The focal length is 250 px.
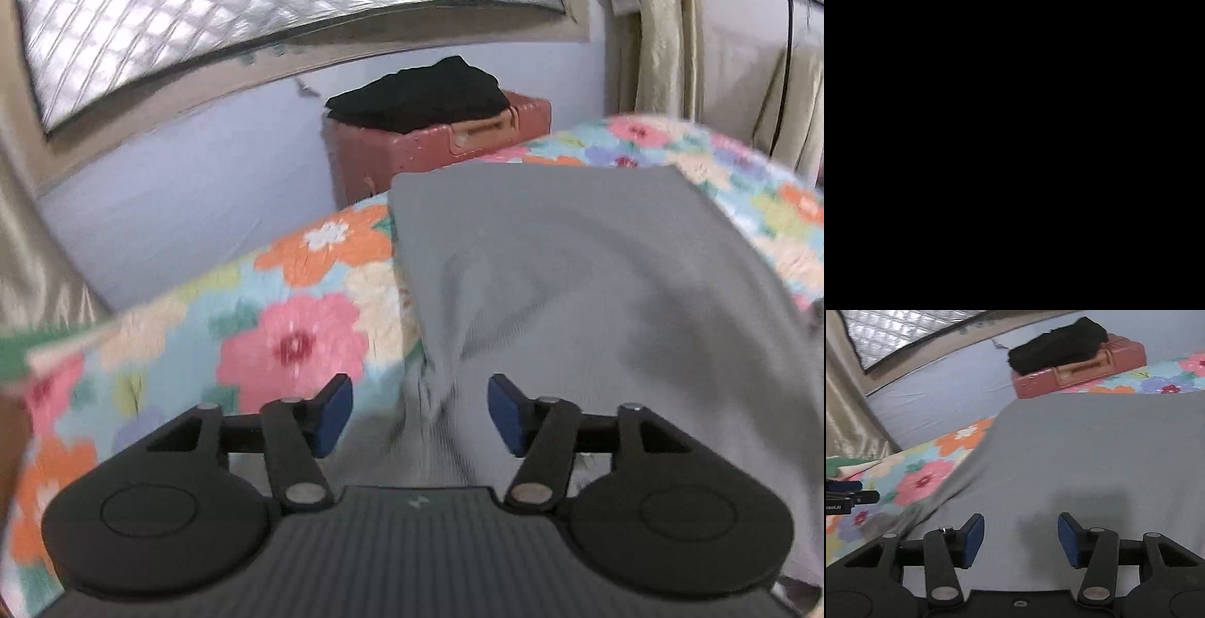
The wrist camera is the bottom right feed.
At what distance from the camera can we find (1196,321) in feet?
2.597

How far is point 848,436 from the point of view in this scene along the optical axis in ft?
3.032

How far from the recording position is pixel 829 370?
0.807m

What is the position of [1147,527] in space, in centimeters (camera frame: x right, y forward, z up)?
(15.3, 26.2, -7.4)

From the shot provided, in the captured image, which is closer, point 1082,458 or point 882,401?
point 1082,458

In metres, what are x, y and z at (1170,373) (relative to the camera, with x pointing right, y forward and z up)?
(0.389, 0.523, 0.226)

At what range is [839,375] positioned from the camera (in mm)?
862

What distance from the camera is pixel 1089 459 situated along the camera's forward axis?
39.7 cm

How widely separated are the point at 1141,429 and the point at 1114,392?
175 mm

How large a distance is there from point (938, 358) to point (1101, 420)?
74.2 centimetres

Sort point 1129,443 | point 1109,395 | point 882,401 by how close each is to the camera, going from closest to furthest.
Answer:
point 1129,443 < point 1109,395 < point 882,401

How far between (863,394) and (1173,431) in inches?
46.28

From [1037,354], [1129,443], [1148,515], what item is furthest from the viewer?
[1037,354]

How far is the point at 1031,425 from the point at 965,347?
1.853 feet

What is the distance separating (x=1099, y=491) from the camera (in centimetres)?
33.7

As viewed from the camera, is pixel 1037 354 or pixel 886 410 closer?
pixel 1037 354

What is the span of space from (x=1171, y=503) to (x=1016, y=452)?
305 millimetres

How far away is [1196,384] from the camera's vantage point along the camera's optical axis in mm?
453

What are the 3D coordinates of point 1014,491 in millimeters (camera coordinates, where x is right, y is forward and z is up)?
(-1, 409, -44)

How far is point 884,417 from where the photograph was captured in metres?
1.059

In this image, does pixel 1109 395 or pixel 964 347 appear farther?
pixel 964 347

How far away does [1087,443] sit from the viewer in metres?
0.433

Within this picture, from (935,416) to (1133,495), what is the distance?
37.36 inches
